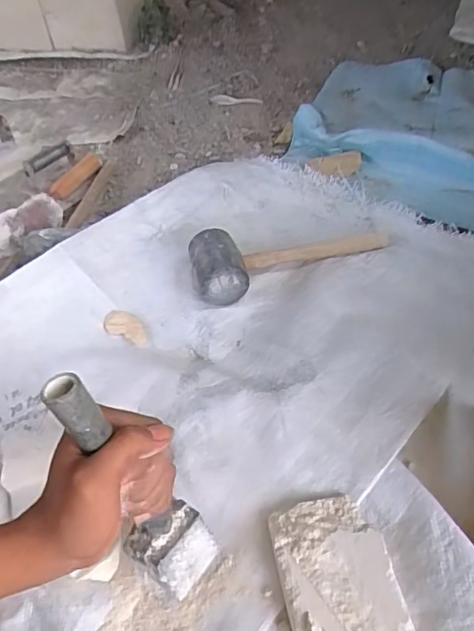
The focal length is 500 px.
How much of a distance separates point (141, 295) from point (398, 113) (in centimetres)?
65.0

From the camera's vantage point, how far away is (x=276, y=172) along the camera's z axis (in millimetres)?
860

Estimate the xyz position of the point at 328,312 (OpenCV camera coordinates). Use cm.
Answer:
(12.1, -0.4, 66.5)

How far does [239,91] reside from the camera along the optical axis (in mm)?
1151

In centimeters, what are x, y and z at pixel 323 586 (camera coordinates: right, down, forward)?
(7.5, 23.5, 43.6)

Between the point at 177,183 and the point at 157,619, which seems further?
the point at 177,183

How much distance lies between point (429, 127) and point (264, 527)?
2.693 feet

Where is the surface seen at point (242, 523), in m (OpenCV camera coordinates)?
(0.005, 0.206, 0.499)

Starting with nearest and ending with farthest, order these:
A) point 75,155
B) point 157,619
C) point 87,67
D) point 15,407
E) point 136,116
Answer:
point 157,619 < point 15,407 < point 75,155 < point 136,116 < point 87,67

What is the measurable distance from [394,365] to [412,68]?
81.8 cm

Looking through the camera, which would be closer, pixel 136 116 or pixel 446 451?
pixel 446 451

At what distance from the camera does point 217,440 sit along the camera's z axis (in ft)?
1.798

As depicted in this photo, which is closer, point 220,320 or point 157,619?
point 157,619

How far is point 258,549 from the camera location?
47.9cm

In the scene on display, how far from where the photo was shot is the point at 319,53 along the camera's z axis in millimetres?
1274

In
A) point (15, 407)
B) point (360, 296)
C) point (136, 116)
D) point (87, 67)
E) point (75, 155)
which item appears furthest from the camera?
point (87, 67)

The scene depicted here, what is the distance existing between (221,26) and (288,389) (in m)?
1.383

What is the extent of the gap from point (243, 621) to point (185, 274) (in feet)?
1.480

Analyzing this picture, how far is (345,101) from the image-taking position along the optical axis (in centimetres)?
109.2

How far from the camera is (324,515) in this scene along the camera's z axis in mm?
481

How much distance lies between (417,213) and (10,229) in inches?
24.63

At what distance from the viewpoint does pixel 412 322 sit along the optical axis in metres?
0.645

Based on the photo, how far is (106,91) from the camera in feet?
3.954
